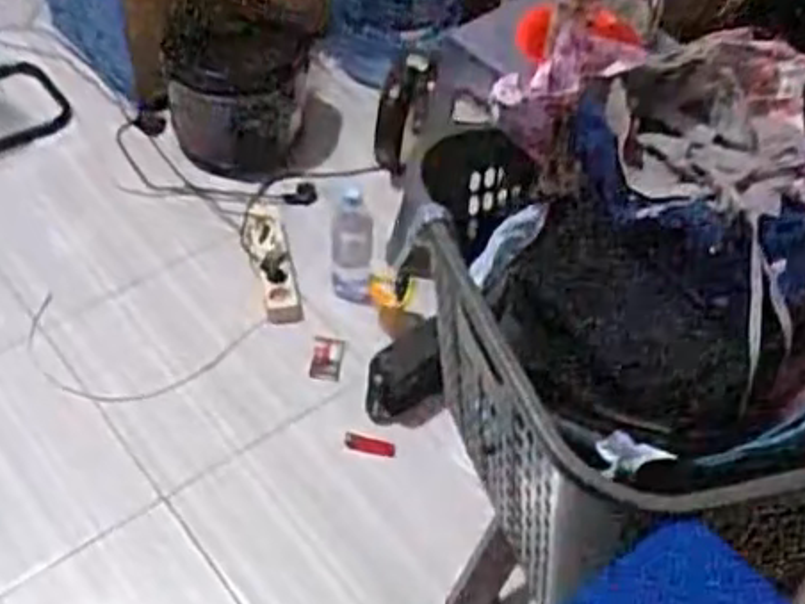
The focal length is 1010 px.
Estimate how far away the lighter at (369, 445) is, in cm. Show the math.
Edge pixels: (343, 439), (395, 451)
Physical span ≈ 8.5 cm
Apparent span = √((395 - 343)² + (451 - 439)²) = 53 px
Depth = focal length · physical span / apparent span = 1010 · 8.5 / 53 = 162.0 cm
